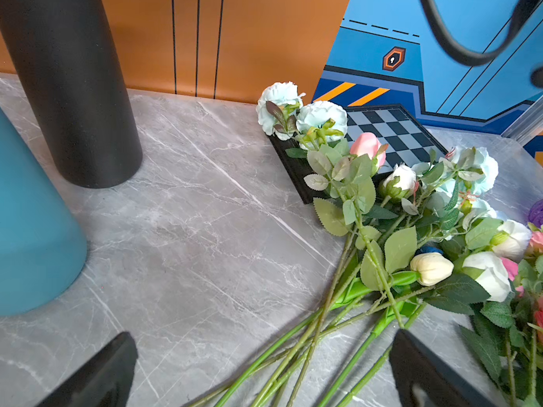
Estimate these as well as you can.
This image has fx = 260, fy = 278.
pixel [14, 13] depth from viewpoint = 0.18 meters.
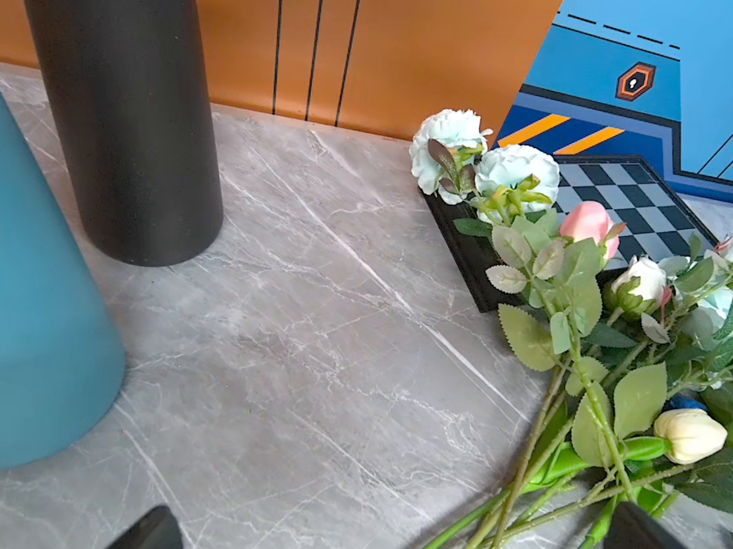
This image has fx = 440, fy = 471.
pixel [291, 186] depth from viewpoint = 0.43 meters.
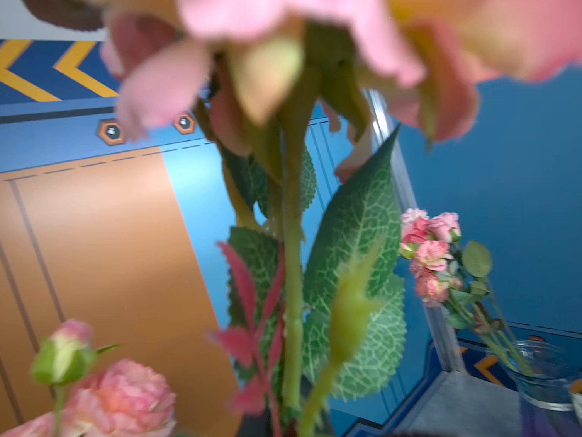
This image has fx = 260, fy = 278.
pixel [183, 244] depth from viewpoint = 0.47 meters.
